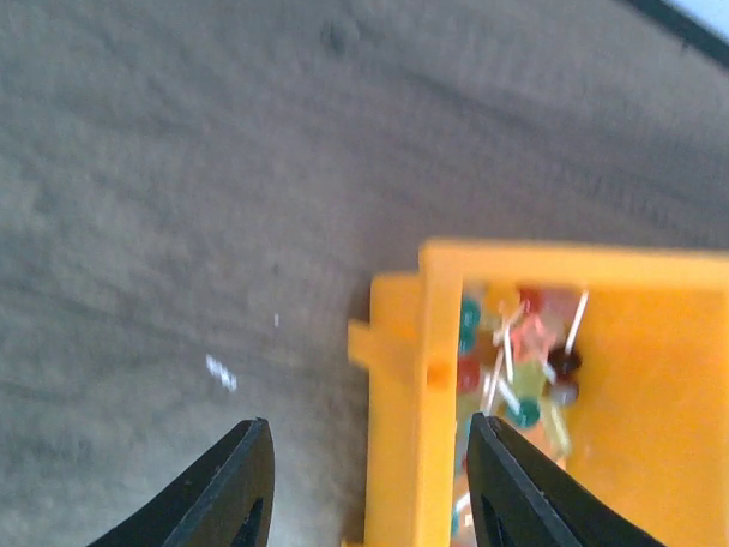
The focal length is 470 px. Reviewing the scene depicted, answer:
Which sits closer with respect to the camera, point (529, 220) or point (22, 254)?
point (22, 254)

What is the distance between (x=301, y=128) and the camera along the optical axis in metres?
0.192

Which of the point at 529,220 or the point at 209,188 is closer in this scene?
the point at 209,188

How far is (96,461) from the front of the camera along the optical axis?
6.62 inches

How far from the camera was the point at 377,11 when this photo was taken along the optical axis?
0.203m

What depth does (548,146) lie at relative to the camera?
0.745 feet

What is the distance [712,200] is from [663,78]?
0.073 meters

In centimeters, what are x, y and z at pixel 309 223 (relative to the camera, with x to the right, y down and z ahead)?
(-2.2, -2.0, 19.2)

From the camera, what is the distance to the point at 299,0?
0.193 meters

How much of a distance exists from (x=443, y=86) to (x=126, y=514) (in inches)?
8.47

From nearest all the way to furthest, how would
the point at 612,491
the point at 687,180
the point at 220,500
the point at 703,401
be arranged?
the point at 220,500 < the point at 703,401 < the point at 612,491 < the point at 687,180

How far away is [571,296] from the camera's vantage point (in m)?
0.215

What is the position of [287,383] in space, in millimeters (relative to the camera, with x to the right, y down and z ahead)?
(-31, 44, 188)

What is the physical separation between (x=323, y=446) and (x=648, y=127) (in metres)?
0.230

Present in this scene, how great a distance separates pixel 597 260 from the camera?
0.138 meters

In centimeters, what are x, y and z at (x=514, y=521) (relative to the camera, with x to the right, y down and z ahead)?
(2.3, 3.7, 7.0)

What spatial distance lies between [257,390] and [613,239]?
0.616 ft

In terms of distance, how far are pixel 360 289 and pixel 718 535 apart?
15.1 centimetres

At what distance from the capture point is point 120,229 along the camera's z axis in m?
0.172

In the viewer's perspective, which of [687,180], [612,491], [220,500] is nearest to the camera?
[220,500]

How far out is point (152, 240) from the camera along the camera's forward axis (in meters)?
0.175

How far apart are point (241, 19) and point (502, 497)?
0.191 meters
